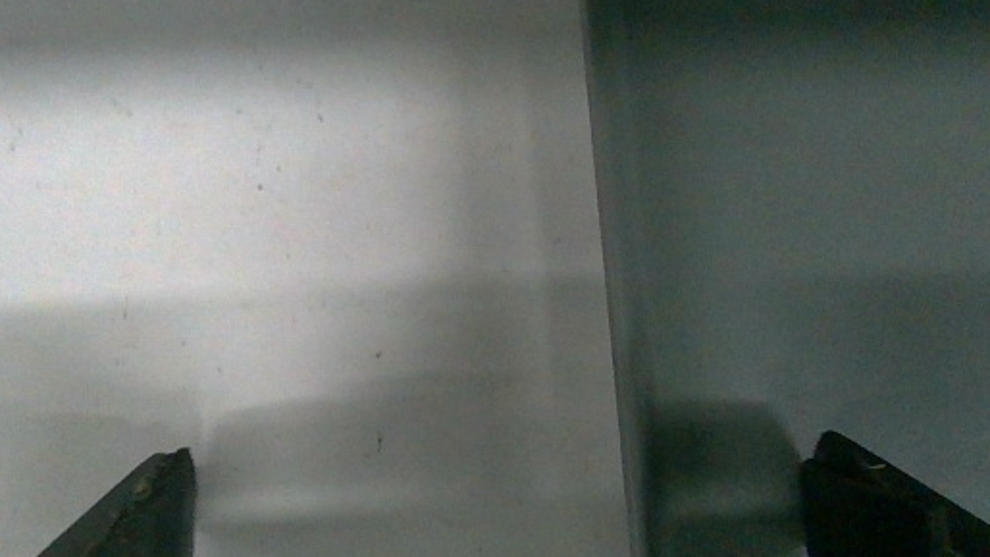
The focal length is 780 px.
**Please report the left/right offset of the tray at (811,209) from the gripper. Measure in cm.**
Taken left-right from the claw, the tray at (811,209) is located 4.8 cm right.

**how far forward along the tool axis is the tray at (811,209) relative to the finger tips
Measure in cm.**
The tray at (811,209) lies ahead of the gripper tips, along the gripper axis, by 2.9 cm.

